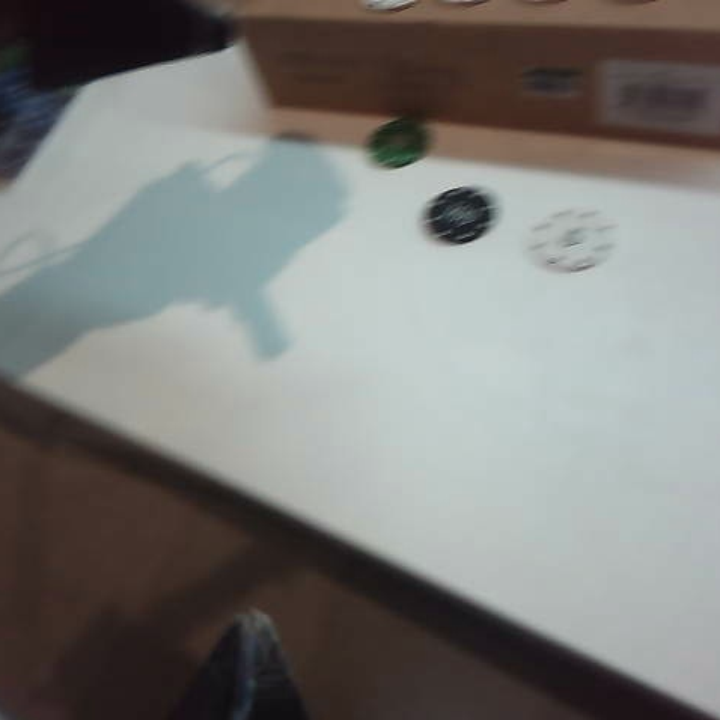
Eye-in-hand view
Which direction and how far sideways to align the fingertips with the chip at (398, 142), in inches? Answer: Around 2.0 inches right.
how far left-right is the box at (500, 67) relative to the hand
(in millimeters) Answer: My estimate is 100 millimeters right.
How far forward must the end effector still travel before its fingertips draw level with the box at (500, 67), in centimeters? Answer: 32.8 centimeters.
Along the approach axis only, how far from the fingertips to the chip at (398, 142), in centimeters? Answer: About 36.0 centimeters along the axis.
